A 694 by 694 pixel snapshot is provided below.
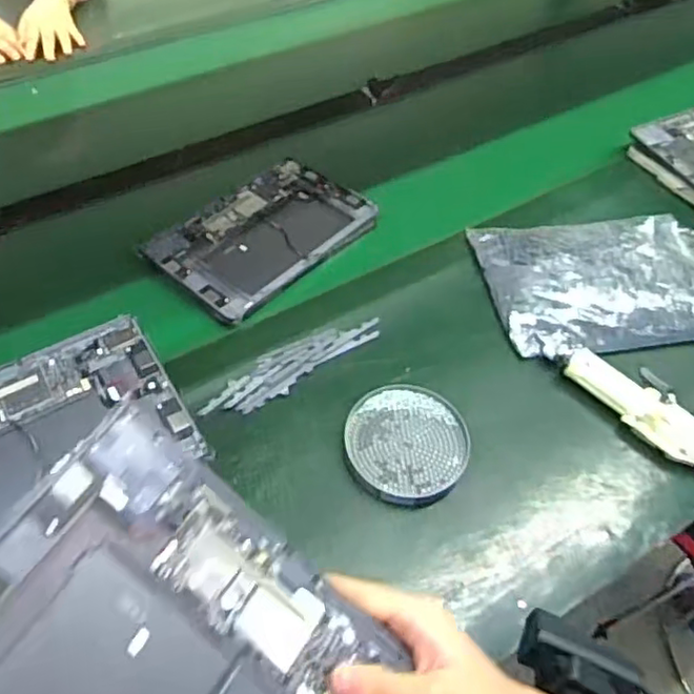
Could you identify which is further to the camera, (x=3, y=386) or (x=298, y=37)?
(x=298, y=37)

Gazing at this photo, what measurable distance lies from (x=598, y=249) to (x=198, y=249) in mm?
458

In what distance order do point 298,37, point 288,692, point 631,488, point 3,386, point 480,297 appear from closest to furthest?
point 288,692
point 3,386
point 631,488
point 480,297
point 298,37

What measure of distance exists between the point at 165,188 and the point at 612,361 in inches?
27.51

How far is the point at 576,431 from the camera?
0.680m

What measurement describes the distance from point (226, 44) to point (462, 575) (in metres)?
0.973

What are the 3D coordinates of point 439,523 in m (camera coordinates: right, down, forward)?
(0.080, 0.153, 0.616)

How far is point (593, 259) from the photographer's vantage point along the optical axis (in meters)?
0.769

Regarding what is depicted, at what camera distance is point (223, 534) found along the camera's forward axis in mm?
395

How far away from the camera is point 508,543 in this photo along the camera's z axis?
607 mm

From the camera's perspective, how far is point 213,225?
2.625 feet

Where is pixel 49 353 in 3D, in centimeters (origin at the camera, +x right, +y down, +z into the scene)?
(-26.0, 0.5, 58.6)

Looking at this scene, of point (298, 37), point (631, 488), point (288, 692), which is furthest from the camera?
point (298, 37)

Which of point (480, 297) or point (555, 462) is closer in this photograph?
point (555, 462)

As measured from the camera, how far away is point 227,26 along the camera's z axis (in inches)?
44.97

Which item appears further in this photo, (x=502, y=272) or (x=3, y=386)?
(x=502, y=272)

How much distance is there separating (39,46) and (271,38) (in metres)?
0.390

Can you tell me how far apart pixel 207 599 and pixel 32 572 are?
0.302 ft

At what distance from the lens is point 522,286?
748mm

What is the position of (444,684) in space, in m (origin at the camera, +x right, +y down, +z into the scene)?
(0.052, 0.181, 0.388)

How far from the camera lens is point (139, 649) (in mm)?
357

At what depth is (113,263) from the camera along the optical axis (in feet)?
3.338

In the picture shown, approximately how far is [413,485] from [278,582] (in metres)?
0.246
